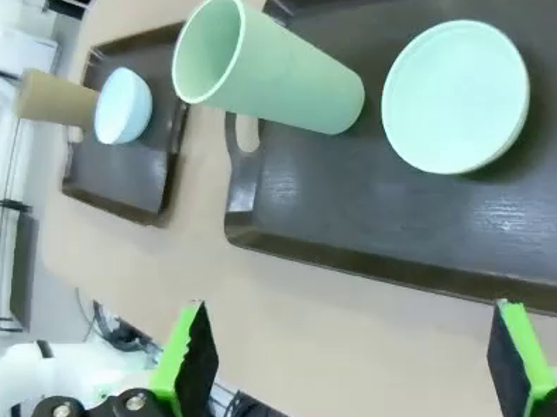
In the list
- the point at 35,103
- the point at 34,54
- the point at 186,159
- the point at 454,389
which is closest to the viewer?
the point at 454,389

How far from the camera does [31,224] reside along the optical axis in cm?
380.8

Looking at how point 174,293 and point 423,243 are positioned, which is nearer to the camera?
point 423,243

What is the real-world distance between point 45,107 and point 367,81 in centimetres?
56.0

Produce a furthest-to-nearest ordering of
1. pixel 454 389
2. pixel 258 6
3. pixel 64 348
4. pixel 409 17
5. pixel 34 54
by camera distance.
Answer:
pixel 34 54 → pixel 64 348 → pixel 258 6 → pixel 409 17 → pixel 454 389

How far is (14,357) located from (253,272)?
0.604 meters

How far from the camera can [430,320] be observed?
394 millimetres

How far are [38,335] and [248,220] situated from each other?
356.5 centimetres

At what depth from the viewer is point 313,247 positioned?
1.573 feet

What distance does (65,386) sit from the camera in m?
0.892

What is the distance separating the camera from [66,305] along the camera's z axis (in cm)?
311.2

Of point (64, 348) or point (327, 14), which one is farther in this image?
point (64, 348)

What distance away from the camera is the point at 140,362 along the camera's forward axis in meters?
0.964

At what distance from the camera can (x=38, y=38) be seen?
147.49 inches

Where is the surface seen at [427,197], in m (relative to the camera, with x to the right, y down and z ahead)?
(0.121, -0.008, 0.405)

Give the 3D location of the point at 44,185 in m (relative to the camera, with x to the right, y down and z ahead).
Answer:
(-1.802, -0.153, 3.672)

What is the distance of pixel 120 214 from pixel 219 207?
0.665 ft

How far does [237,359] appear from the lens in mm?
555

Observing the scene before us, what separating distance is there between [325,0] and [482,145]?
27.2cm

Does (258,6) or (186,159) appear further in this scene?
(186,159)

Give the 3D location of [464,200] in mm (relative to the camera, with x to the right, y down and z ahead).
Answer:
(144, -5, 381)

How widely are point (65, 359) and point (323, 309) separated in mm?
663

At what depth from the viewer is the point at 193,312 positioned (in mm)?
135
